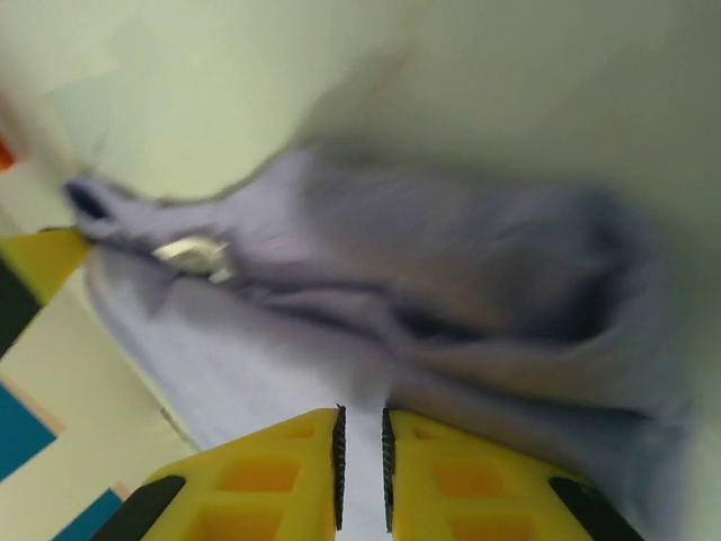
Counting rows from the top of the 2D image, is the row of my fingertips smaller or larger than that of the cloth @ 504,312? larger
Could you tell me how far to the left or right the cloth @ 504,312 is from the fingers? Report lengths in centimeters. 2.2 to the right
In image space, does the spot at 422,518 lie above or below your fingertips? below
